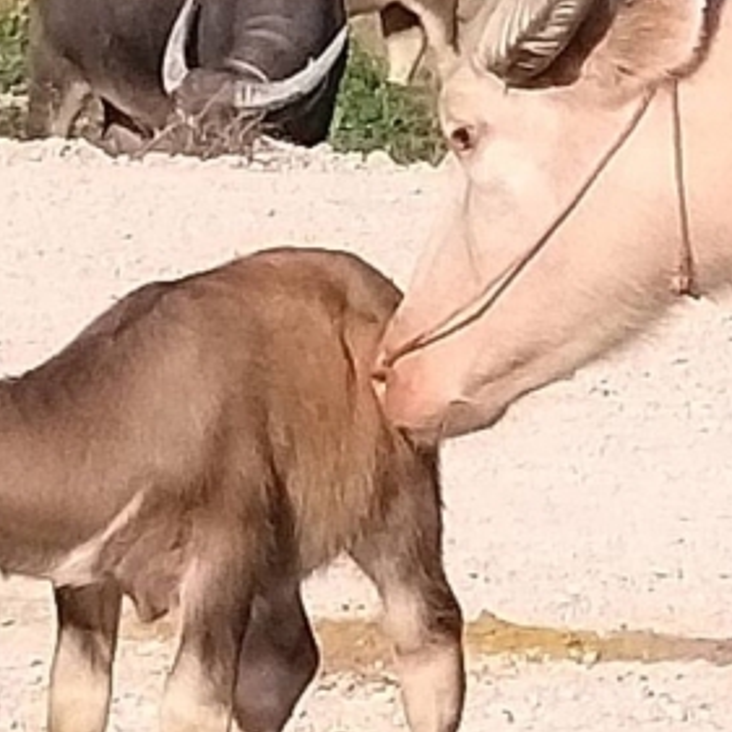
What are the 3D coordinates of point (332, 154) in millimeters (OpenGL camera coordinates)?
(-171, 1065, -19180)

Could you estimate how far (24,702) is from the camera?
8.86 meters

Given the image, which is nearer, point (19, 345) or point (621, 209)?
point (621, 209)

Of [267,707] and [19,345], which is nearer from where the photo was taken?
[267,707]

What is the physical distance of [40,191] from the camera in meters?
16.7

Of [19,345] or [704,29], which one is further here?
[19,345]

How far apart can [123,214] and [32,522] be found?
10.7 meters

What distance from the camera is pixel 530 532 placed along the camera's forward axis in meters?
10.9

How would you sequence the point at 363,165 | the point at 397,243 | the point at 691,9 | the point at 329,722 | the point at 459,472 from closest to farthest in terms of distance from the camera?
the point at 691,9
the point at 329,722
the point at 459,472
the point at 397,243
the point at 363,165

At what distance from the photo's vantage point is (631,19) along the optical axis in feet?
17.0

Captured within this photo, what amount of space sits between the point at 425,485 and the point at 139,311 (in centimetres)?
50

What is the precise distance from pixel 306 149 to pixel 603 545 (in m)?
8.97

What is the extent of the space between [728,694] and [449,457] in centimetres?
278

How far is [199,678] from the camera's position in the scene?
5.24 metres

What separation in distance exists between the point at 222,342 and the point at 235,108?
14.2 metres

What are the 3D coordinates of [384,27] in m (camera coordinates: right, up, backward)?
(0.12, 2.23, -25.07)

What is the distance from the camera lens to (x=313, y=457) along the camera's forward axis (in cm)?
550

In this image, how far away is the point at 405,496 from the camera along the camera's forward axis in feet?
18.4

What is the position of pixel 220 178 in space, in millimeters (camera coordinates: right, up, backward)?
(-666, 856, -17364)

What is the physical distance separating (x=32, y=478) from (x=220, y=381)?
298mm

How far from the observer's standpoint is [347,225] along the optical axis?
15.8 meters

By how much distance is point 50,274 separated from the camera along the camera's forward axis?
14349 millimetres

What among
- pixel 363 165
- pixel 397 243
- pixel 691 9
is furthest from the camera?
pixel 363 165
